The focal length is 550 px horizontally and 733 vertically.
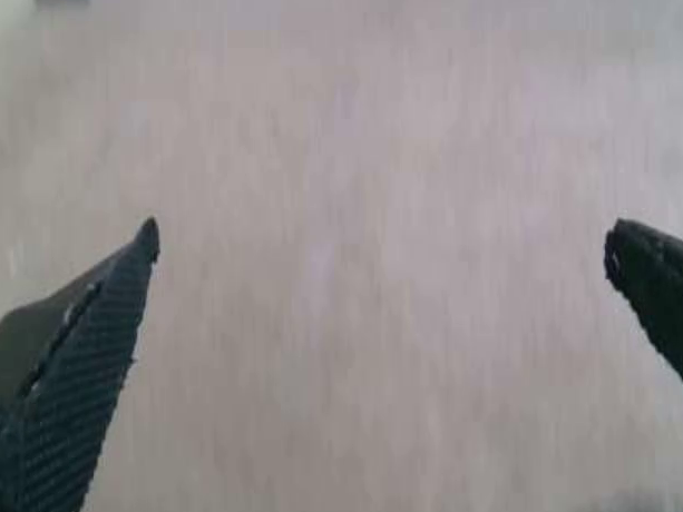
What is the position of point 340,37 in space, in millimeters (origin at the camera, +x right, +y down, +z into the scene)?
(-2, -324, 1061)

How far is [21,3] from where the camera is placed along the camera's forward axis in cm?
111.0

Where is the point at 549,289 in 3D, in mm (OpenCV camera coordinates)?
(252, 30, 664)

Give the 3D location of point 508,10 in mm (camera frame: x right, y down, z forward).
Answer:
(348, -384, 1121)

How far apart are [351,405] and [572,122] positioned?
1.786ft

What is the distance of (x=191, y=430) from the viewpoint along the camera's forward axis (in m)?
0.560

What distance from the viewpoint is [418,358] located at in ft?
1.994

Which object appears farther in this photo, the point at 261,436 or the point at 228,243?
the point at 228,243

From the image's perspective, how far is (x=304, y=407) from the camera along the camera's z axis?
0.574m

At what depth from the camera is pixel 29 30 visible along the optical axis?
111.1 cm

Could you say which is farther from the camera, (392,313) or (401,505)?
(392,313)

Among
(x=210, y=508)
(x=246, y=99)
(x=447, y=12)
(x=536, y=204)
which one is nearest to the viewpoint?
(x=210, y=508)

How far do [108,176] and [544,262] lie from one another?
2.054 ft

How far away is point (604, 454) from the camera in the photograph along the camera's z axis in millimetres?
535

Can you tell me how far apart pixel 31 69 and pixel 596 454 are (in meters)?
1.046

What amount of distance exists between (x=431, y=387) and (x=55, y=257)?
1.637 ft

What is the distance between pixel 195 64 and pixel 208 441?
2.067ft

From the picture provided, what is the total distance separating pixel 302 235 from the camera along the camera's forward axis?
72.9 centimetres

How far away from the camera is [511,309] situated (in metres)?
0.646

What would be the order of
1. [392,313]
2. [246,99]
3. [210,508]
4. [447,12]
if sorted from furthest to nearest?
[447,12] → [246,99] → [392,313] → [210,508]

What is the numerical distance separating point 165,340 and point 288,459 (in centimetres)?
18.9

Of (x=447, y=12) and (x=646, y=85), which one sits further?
(x=447, y=12)

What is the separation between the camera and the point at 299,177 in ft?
2.630
